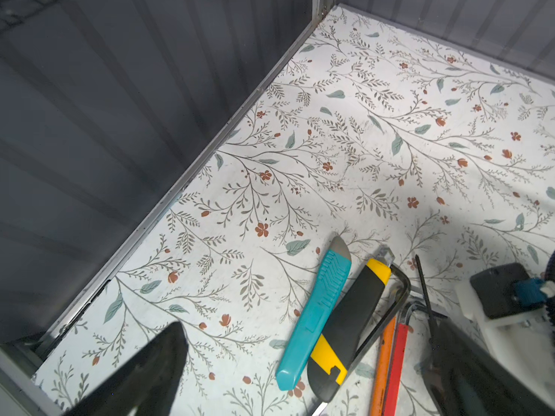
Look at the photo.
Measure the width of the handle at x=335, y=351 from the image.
Approximately 3.7 centimetres.
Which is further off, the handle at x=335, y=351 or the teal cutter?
the teal cutter
